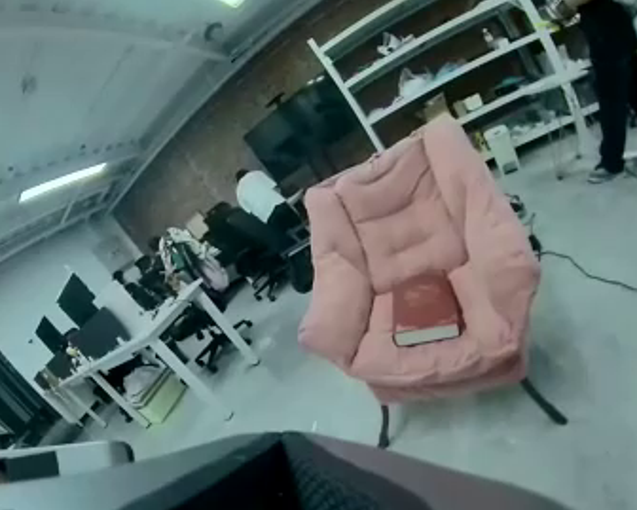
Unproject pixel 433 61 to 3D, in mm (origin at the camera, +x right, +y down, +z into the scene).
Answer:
(1131, -1885, 2527)

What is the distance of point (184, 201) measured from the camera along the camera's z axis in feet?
13.52

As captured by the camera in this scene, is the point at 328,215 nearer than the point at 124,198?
Yes

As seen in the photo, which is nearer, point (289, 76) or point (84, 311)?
point (84, 311)

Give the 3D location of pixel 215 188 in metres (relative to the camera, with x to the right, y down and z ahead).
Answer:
(-1.441, -0.965, 3.905)

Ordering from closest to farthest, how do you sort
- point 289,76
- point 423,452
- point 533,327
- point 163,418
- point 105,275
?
1. point 423,452
2. point 533,327
3. point 163,418
4. point 289,76
5. point 105,275

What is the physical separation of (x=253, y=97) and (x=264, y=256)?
2.00m

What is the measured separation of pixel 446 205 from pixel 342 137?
239.7 centimetres

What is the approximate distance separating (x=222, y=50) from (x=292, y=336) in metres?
3.36

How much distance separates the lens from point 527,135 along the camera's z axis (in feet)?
7.98

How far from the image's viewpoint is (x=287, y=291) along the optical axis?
2993 millimetres

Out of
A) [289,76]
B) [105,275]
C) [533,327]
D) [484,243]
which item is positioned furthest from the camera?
[105,275]

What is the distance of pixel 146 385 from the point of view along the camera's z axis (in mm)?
1978

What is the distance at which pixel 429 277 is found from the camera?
0.88 metres

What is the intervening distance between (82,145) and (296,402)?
12.227 feet

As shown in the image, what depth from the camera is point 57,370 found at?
197.9cm

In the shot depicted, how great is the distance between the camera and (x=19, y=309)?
8.949ft

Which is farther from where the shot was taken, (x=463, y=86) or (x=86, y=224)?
(x=86, y=224)

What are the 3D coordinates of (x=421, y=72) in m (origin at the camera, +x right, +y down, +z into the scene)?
(1.025, -1.785, 2.592)

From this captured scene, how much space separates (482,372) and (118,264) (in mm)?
5401

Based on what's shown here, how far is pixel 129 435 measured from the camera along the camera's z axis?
1948 millimetres

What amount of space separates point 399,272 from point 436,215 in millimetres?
232

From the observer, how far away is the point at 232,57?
3.12m
